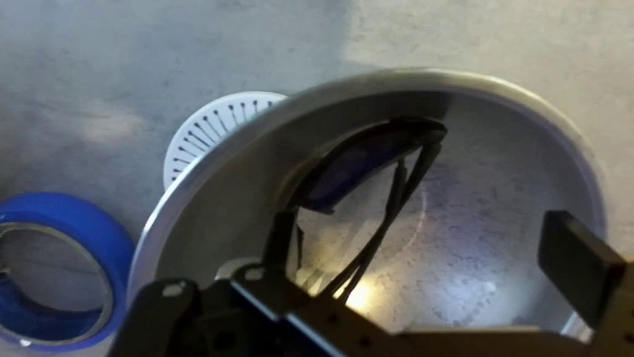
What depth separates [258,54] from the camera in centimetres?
22.8

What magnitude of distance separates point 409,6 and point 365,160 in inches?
3.19

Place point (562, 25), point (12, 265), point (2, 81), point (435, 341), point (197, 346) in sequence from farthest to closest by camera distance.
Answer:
1. point (12, 265)
2. point (2, 81)
3. point (562, 25)
4. point (197, 346)
5. point (435, 341)

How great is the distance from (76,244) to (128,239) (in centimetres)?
3.0

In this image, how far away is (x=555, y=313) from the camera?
0.23 m

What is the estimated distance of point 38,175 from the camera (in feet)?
0.85

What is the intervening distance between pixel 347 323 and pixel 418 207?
170 mm

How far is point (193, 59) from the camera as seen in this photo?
23.0 centimetres

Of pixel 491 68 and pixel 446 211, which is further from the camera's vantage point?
pixel 446 211

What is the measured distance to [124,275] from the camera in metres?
0.26

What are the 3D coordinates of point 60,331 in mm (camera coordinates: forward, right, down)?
(280, -155, 93)

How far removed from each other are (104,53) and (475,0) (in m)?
0.18

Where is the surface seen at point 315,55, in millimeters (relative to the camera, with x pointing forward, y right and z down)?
(227, 0, -62)

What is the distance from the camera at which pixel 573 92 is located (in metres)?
0.23

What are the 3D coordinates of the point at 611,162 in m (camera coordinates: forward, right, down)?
(0.244, 0.162, -0.009)

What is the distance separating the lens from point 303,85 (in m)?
0.23

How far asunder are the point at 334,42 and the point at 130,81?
0.11 metres

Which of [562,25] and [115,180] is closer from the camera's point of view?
[562,25]

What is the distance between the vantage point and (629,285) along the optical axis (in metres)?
0.10

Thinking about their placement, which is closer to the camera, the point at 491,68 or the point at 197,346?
the point at 197,346

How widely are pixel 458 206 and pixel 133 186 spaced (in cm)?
18.2

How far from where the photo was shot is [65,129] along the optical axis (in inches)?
9.73

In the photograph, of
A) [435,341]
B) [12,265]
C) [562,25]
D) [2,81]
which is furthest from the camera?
[12,265]
